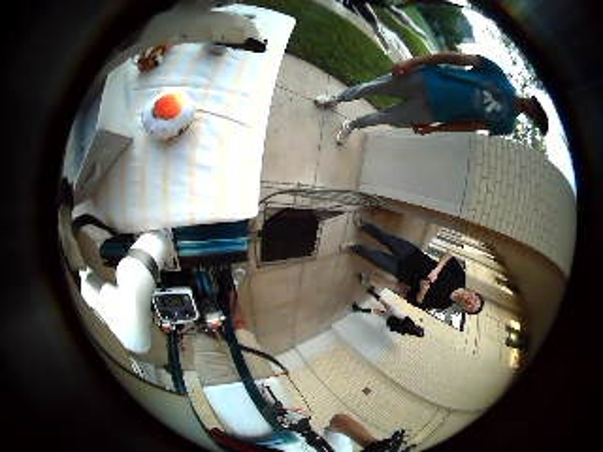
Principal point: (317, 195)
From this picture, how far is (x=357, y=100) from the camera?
140.3cm

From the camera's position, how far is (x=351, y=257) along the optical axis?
80.59 inches

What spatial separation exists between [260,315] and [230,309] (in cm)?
119.1

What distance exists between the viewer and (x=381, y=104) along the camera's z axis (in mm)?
1551

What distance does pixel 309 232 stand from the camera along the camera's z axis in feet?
2.778

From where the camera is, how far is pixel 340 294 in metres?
2.178

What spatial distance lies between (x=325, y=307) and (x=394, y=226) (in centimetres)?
206.0

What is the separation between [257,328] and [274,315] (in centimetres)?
31.0

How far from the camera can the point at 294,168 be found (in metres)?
1.185

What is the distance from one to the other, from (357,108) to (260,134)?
163.0 centimetres

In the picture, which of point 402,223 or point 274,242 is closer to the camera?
point 274,242

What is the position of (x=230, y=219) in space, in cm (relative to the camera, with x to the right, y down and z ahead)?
(-20.8, 3.1, 31.8)

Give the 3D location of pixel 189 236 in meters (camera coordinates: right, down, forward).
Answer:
(-0.354, 0.082, 0.308)

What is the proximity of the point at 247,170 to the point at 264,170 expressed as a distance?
78.3cm

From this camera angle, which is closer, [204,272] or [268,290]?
[204,272]

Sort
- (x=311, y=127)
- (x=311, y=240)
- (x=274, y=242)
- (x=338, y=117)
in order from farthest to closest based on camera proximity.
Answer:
(x=338, y=117) → (x=311, y=127) → (x=311, y=240) → (x=274, y=242)

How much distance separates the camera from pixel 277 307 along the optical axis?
1455 millimetres

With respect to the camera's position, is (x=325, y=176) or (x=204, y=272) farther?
(x=325, y=176)

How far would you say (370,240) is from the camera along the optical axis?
2.200 meters

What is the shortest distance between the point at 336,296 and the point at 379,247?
1149 millimetres

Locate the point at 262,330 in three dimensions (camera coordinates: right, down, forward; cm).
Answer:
(-68.6, 162.0, 139.5)

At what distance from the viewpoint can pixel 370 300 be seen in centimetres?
311.5

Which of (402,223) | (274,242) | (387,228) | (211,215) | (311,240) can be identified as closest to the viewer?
(211,215)
